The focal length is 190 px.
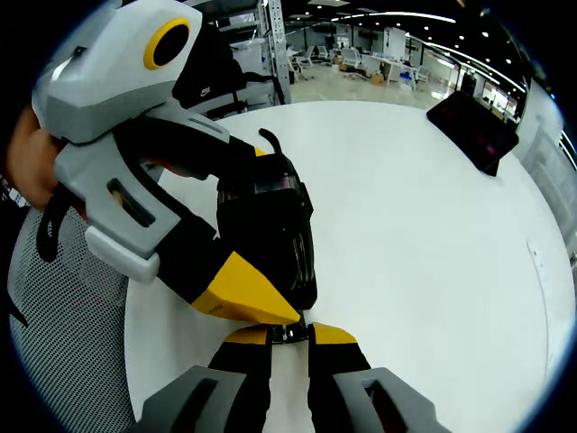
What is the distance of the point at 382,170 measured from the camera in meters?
0.210

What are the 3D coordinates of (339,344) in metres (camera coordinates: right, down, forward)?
(0.023, 0.054, 0.076)

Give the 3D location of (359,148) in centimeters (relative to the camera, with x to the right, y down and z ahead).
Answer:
(9.6, -11.3, 23.7)

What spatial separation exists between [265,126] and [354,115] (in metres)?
0.171

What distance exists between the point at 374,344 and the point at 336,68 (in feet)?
16.353

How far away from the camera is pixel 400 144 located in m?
0.243

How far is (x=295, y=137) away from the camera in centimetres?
26.4

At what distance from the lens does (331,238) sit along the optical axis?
0.165 metres

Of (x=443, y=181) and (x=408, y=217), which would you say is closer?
(x=408, y=217)

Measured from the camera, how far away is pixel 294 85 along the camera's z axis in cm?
268.9

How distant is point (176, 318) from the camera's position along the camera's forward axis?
13.6 cm

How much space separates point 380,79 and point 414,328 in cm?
433.1

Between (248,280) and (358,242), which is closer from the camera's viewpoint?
(248,280)

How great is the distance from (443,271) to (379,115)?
0.327m

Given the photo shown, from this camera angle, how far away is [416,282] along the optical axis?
0.133 metres

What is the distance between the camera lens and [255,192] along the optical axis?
0.084 meters

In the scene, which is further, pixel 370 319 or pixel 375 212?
pixel 375 212

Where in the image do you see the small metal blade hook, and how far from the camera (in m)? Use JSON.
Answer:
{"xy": [288, 331], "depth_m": 0.113}

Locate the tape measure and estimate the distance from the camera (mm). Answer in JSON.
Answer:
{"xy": [266, 226], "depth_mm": 81}
